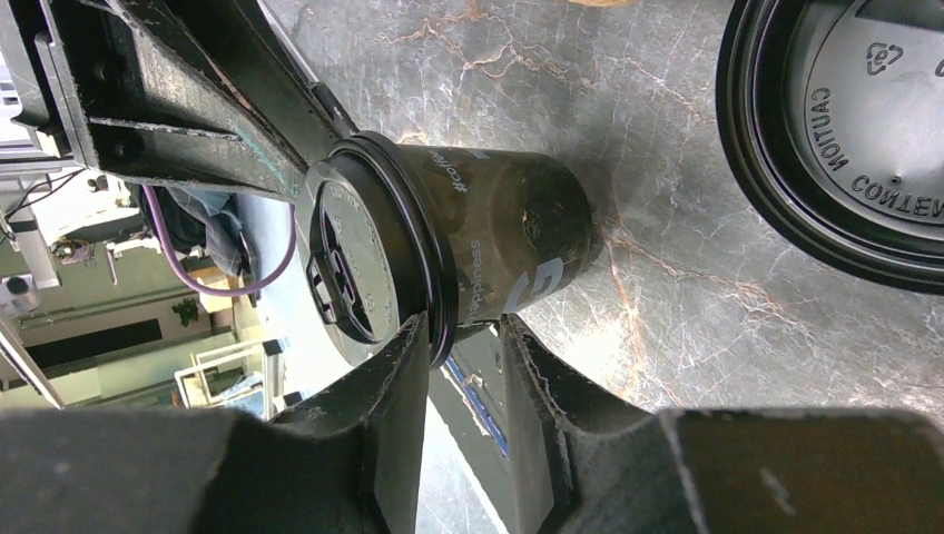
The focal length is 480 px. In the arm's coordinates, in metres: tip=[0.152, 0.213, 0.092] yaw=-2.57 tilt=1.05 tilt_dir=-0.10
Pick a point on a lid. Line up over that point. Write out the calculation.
Lid: pixel (831, 66)
Where the gripper would land: (464, 322)
Error right in the image ≈ 0.062 m
Error up in the image ≈ 0.073 m
Image right, in the arm's axes = (cos(yaw), sin(yaw)) = (cos(-2.57), sin(-2.57)) = (-0.841, -0.541)
Image up, in the arm's axes = (-sin(yaw), cos(yaw)) = (0.541, -0.841)
Move = error right × image right + error up × image up = 0.062 × (-0.841, -0.541) + 0.073 × (0.541, -0.841) = (-0.013, -0.095) m
New position = tip + move = (0.152, 0.213) + (-0.013, -0.095) = (0.139, 0.118) m
Length of the move = √((-0.013)² + (-0.095)²) = 0.096 m
Lined up to begin with (within 0.02 m)? 0.096 ≥ 0.02, so no
